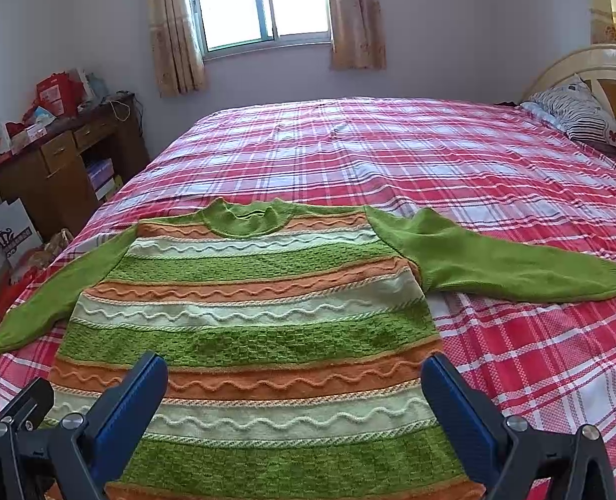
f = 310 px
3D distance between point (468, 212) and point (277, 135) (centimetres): 59
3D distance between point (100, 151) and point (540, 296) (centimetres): 239
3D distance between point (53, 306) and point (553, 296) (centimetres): 63
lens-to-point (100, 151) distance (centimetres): 175
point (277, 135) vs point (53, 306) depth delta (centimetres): 52
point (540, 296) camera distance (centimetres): 27
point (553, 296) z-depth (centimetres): 27
